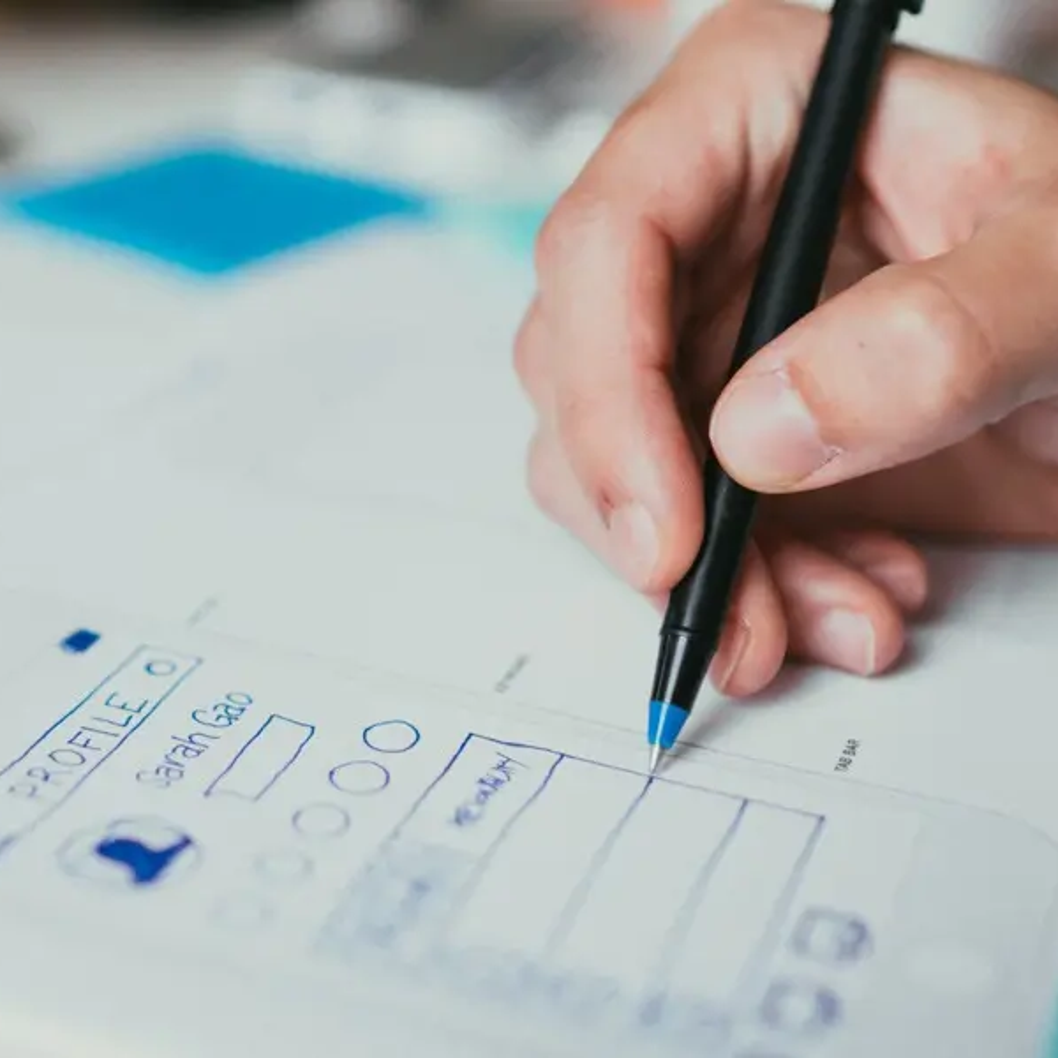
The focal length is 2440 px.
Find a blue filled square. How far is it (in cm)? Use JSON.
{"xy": [210, 208], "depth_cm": 55.9}
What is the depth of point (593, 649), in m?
0.369
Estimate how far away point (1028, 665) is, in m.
0.365
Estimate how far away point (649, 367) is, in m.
0.375
